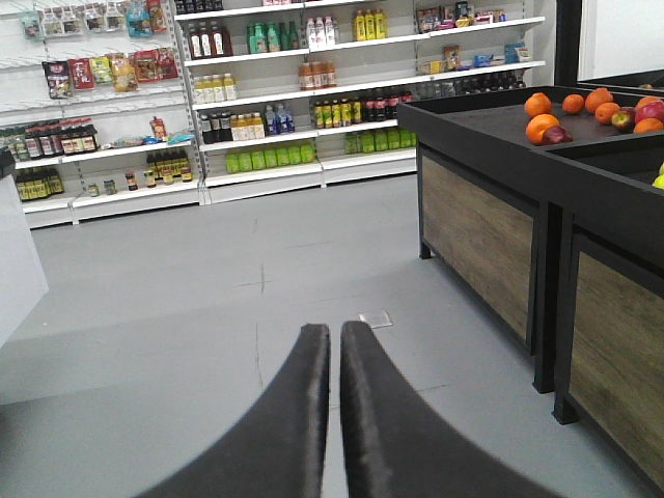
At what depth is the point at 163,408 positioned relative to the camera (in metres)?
1.676

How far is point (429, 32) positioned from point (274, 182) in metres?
1.669

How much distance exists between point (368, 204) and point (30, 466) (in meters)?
2.439

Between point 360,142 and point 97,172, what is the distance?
2.098 meters

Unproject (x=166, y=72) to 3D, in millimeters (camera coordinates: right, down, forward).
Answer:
(-1241, -1227, 3943)

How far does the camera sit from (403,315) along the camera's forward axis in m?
2.048

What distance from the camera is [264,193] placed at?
3.988 meters

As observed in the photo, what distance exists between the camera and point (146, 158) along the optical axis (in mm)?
4068

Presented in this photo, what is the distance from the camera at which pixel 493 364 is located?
1.682 meters

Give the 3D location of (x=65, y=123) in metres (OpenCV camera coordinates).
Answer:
(-1.958, -0.811, 3.858)

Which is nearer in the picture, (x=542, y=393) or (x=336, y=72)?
(x=542, y=393)

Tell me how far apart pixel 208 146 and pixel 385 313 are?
7.849 feet

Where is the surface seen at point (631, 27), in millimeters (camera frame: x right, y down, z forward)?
(2142, -1462, 3674)

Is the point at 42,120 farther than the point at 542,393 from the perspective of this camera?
Yes

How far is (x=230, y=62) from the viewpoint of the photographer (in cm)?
397.8

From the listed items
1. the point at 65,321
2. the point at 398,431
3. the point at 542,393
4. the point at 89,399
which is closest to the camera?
the point at 398,431

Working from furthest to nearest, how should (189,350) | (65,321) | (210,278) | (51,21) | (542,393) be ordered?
(51,21) → (210,278) → (65,321) → (189,350) → (542,393)

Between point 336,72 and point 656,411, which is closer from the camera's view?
point 656,411

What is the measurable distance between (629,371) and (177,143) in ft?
11.192

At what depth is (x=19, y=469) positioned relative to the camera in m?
1.484

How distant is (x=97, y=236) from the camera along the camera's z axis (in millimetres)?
3498

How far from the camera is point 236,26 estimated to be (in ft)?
12.793

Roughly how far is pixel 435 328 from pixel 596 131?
2.855ft
